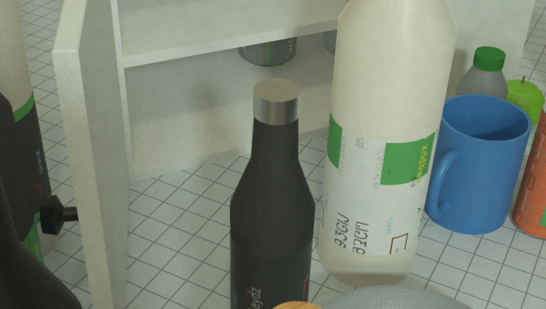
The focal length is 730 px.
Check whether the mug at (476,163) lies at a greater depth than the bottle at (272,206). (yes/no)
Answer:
yes
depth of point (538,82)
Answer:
approx. 95.2 centimetres
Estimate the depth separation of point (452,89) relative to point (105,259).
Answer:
approx. 37.4 centimetres
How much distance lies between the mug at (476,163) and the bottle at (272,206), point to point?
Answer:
approx. 25.3 centimetres
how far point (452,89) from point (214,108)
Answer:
approx. 28.1 centimetres
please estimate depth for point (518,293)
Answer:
approx. 63.8 centimetres
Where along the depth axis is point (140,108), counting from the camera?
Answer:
approx. 84.8 centimetres
